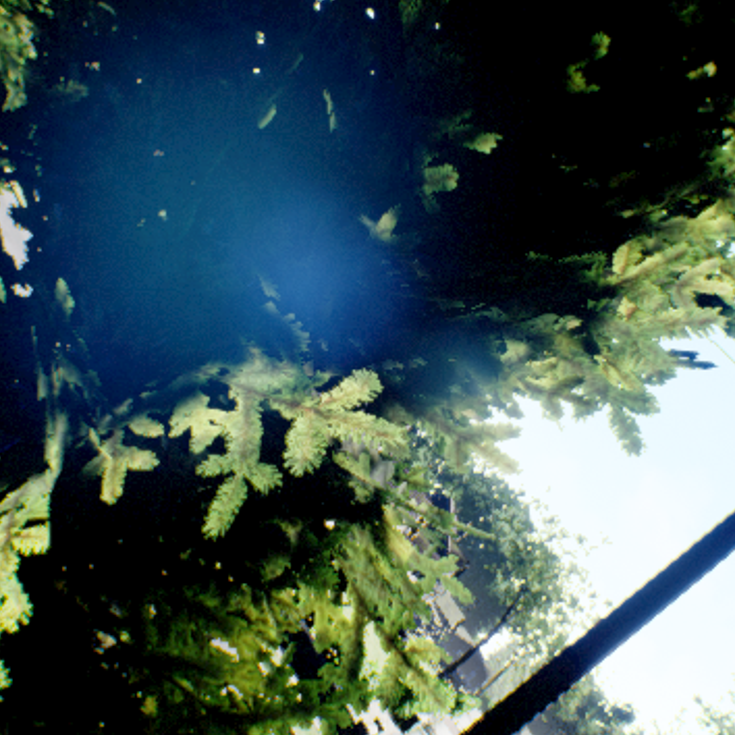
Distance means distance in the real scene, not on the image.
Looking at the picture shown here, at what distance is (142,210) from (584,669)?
4.15m

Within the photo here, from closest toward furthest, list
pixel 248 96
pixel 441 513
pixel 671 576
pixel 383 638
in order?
1. pixel 248 96
2. pixel 441 513
3. pixel 383 638
4. pixel 671 576

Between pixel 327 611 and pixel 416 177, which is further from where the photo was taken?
pixel 327 611

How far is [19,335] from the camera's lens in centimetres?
263

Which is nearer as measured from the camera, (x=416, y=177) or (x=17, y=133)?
(x=17, y=133)

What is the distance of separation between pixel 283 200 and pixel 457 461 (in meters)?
1.59

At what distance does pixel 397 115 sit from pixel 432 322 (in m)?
1.07

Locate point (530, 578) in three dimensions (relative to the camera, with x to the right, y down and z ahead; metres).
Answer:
(18.73, 23.85, 75.70)

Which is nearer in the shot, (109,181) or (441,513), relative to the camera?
(441,513)

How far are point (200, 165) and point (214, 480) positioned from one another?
1.38 m

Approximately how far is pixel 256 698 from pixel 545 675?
2918mm

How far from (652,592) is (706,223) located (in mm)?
2889

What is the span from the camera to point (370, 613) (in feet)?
11.8

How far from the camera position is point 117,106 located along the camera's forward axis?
3.35m

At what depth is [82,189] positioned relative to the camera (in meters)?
3.25

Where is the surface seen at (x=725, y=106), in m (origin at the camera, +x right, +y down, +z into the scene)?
(1.76, -1.28, 3.12)

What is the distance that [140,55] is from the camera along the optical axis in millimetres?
3151

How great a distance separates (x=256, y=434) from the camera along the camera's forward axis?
2.43 m

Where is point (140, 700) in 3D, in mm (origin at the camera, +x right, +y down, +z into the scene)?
(-745, 1098, 2291)

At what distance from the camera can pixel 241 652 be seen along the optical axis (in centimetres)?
255

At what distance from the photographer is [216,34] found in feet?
10.00

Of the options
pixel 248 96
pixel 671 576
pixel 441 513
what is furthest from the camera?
pixel 671 576

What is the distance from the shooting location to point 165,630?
8.35 feet
